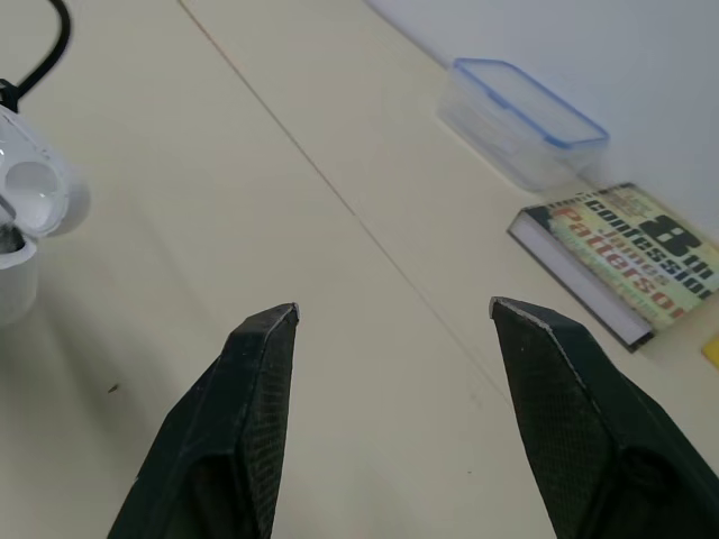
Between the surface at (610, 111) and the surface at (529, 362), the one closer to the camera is the surface at (529, 362).
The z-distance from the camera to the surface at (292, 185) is 403 millimetres.
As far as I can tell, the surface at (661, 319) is 386 millimetres from the camera.
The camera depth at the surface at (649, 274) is 432 millimetres.
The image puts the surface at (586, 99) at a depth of 585 millimetres.
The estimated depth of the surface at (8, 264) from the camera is 123 millimetres.
